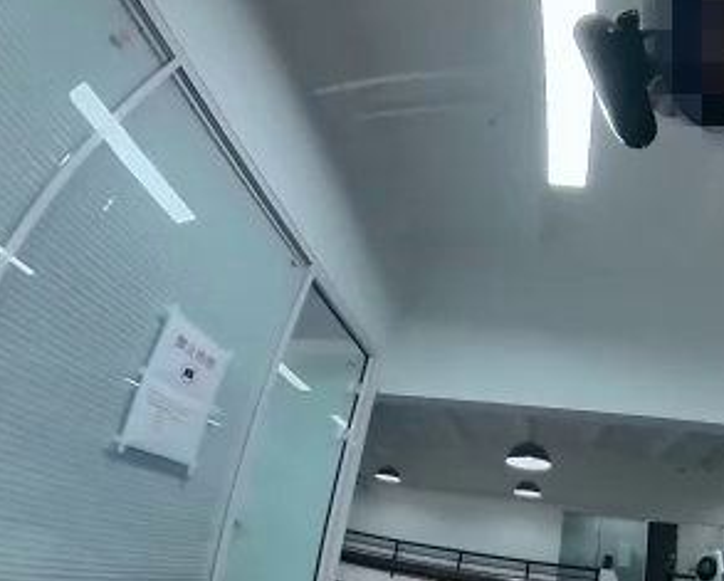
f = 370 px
**what depth is the point at [418, 139] at**
2.7 m

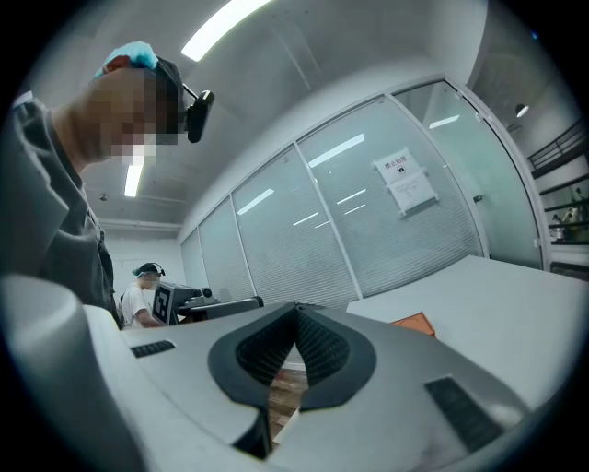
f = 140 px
**what depth is the point at [352, 144] at**
1.1 m

